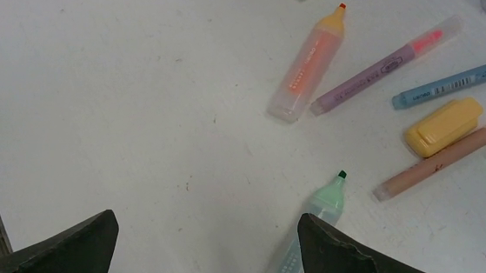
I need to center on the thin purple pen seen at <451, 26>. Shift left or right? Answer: right
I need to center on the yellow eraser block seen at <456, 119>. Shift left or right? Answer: right
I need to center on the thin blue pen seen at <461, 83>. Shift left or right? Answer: right
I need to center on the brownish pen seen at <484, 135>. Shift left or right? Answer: right
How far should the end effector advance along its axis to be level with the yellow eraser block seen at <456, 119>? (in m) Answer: 0.089 metres
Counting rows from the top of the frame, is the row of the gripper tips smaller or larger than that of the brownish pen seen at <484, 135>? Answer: larger
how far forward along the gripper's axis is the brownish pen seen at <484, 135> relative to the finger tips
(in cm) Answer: 8.2 centimetres
